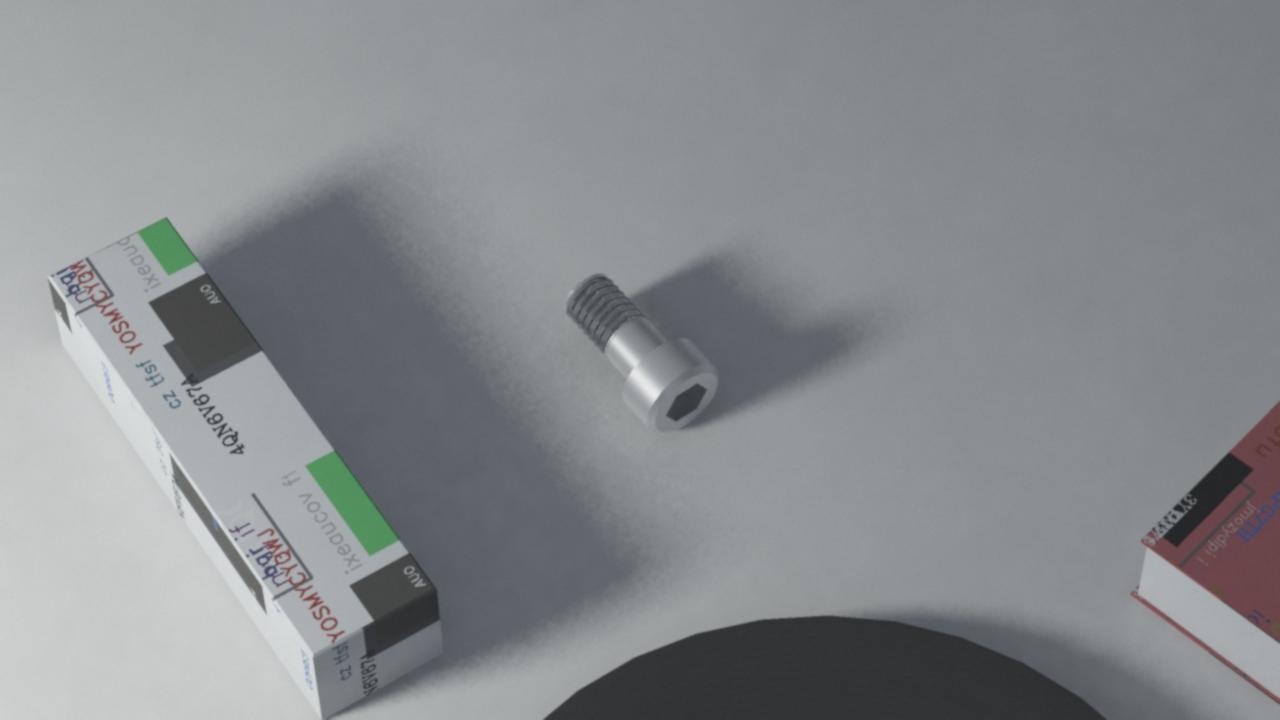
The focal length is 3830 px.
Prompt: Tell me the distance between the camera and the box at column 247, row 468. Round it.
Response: 1.3 m.

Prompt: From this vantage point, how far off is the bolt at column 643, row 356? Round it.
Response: 1.3 m.

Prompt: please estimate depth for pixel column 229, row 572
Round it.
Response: 1.3 m.

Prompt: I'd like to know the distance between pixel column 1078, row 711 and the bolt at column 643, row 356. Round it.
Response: 0.2 m.

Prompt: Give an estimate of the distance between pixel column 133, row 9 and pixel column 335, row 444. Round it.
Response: 0.2 m.

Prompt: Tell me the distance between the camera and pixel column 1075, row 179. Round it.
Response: 1.4 m.

